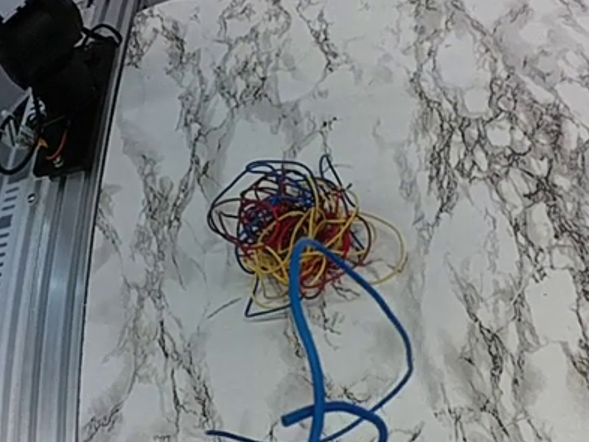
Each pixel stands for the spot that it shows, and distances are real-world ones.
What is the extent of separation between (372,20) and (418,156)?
0.19 metres

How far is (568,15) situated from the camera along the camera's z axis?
0.48 m

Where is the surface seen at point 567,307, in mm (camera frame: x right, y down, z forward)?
(197, 62, 335)

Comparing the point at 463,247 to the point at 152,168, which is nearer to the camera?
the point at 463,247

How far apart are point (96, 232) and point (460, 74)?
0.37 metres

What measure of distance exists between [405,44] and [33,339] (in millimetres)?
446

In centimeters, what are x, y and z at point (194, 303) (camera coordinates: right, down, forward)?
(-7.7, 6.3, 38.8)

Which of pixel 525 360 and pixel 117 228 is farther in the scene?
pixel 117 228

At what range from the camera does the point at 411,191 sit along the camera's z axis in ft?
1.33

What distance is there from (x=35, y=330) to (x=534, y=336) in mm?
399

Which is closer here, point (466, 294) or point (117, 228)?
point (466, 294)

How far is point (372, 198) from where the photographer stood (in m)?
0.41

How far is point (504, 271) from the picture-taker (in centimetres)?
35.9

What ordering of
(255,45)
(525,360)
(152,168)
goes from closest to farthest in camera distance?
(525,360) → (152,168) → (255,45)

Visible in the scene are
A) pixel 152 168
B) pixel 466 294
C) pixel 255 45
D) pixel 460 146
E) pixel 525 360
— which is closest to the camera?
pixel 525 360

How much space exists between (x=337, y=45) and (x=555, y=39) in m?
0.23

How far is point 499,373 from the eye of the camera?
1.059 ft

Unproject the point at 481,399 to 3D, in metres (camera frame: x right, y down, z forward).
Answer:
(0.125, 0.118, 0.316)

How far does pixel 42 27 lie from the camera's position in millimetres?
406

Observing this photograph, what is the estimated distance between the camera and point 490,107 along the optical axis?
0.44 metres

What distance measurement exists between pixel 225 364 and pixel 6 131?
39.7 centimetres

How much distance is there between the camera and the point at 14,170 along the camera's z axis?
492 millimetres

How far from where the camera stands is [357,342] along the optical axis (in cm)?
35.3
